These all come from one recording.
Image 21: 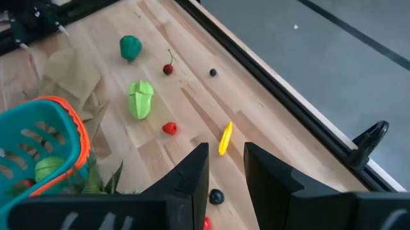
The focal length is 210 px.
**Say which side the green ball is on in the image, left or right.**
left

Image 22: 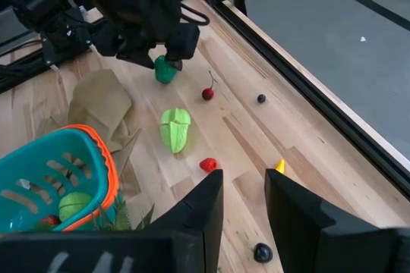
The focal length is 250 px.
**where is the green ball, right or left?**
left

